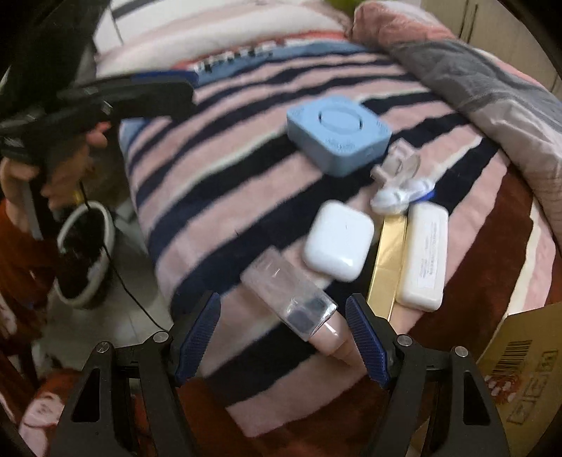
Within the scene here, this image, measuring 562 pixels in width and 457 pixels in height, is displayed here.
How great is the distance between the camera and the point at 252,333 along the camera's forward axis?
131 millimetres

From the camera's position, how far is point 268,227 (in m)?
0.160

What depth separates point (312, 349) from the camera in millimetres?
123

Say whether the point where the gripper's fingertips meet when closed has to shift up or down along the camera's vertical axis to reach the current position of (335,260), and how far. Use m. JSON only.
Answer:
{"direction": "up", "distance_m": 0.023}

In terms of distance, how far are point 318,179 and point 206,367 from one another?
0.556ft

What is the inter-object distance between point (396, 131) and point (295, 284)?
0.678ft

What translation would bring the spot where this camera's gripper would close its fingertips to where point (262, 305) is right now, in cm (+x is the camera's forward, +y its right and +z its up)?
(0.8, -1.2, -0.7)

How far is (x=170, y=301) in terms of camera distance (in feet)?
0.496

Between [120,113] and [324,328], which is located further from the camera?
[324,328]

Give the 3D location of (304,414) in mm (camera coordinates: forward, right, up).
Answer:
(105, 16, -113)

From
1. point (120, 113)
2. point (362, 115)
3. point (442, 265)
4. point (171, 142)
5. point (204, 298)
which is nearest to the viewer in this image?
point (120, 113)

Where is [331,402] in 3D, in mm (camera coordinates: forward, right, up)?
(105, 33, -103)

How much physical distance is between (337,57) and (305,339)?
46.3 centimetres

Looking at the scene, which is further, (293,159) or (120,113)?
(293,159)

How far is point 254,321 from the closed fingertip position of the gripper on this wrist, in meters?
0.025

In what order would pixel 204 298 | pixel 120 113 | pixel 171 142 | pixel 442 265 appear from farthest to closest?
pixel 171 142 > pixel 442 265 > pixel 204 298 > pixel 120 113

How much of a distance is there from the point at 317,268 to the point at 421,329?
0.087 m

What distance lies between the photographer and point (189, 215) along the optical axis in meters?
0.171

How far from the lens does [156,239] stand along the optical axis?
0.174m

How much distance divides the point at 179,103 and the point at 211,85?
26.5 centimetres

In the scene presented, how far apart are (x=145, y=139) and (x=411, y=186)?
31.4 centimetres

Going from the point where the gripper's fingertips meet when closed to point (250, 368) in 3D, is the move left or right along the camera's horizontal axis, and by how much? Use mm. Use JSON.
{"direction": "left", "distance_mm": 20}

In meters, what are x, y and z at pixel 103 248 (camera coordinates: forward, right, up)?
(0.359, -0.387, -0.019)

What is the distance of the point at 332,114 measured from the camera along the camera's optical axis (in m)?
0.173

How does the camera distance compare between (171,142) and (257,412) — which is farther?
(171,142)

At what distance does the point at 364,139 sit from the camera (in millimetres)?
158

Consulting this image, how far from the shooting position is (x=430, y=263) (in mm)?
120
